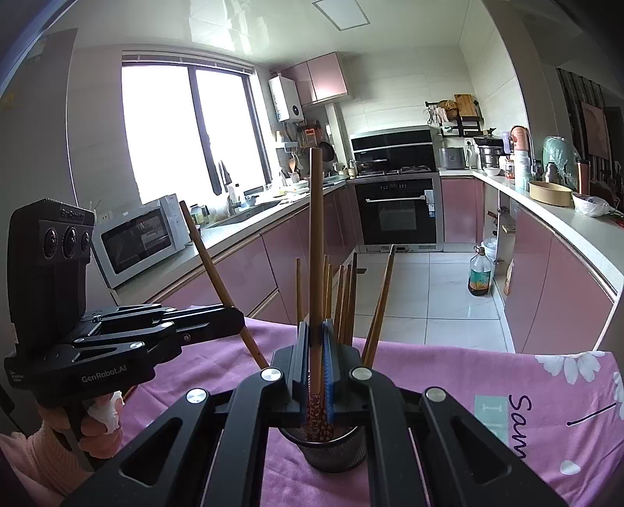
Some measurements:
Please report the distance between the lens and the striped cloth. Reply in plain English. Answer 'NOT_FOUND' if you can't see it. NOT_FOUND
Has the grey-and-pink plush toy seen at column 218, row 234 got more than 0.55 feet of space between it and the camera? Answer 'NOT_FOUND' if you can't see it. NOT_FOUND
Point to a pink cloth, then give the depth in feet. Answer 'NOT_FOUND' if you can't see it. column 468, row 374, 0.8 feet
